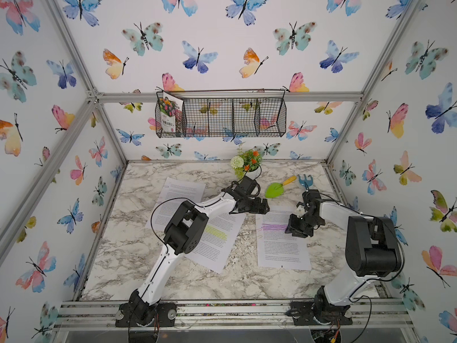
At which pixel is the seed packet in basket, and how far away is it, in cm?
(169, 106), 89.6 cm
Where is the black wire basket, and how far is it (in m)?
(246, 112), 1.008 m
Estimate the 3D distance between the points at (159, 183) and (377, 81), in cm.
108.0
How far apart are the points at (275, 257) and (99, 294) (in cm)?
69.1
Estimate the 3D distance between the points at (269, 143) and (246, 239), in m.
0.554
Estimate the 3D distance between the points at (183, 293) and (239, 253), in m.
0.263
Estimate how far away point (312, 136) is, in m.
1.139
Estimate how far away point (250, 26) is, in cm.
77.0
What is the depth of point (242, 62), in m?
0.864
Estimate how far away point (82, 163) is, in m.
0.918
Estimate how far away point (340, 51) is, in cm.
83.8
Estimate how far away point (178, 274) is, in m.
0.847
